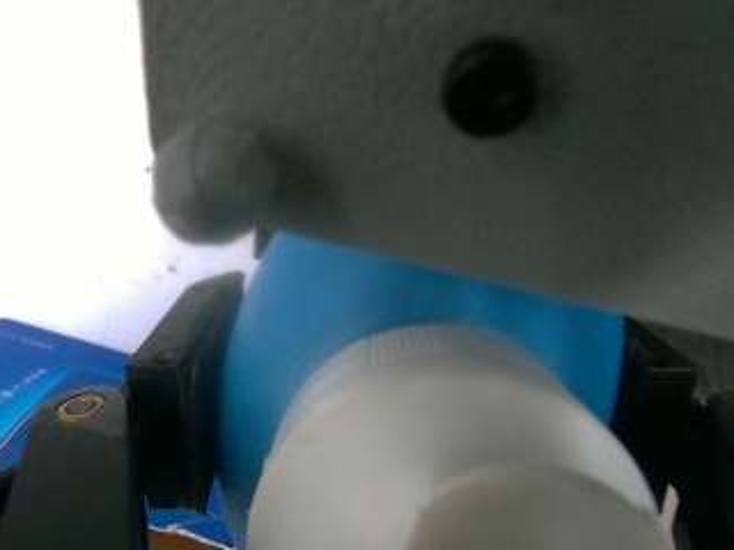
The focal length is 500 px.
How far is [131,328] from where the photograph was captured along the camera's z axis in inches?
15.12

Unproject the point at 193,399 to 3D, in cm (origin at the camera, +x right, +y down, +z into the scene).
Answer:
(-2.7, 1.9, 7.6)

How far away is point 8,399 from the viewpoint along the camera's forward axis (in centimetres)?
28.7

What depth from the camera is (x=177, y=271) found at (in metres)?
0.375

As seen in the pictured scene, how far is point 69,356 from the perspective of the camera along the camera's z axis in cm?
35.5

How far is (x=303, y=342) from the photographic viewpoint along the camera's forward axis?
0.248 ft

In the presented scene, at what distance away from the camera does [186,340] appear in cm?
8.0

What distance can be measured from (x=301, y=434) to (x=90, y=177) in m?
0.372

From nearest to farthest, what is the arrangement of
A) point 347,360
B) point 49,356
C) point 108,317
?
point 347,360 → point 49,356 → point 108,317

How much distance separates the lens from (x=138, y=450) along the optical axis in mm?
66

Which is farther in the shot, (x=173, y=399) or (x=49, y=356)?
(x=49, y=356)

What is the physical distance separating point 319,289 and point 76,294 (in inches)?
14.68

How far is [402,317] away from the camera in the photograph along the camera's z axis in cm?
7.3

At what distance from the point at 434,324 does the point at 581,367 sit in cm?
2.5

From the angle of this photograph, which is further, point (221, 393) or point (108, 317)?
point (108, 317)

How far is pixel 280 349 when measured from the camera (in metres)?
0.077

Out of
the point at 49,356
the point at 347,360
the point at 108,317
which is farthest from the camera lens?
the point at 108,317

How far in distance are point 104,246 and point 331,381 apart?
366 millimetres

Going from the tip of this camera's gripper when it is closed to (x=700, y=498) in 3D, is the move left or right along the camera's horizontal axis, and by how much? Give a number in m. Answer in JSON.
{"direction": "right", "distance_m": 0.043}

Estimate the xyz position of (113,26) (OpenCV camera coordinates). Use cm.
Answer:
(-17.7, -17.4, 33.4)

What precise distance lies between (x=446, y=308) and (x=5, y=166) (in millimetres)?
406

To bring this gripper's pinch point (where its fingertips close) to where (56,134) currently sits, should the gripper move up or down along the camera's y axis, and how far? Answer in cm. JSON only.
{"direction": "up", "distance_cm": 11.1}

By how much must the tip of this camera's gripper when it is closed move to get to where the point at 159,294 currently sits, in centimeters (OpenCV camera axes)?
(-16.4, 0.8, 26.5)

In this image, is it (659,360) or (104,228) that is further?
(104,228)

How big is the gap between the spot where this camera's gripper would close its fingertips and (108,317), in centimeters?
33.9

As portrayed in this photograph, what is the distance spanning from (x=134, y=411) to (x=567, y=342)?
0.066 m

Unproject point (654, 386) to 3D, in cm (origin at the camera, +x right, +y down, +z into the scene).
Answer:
(4.4, 1.7, 8.0)
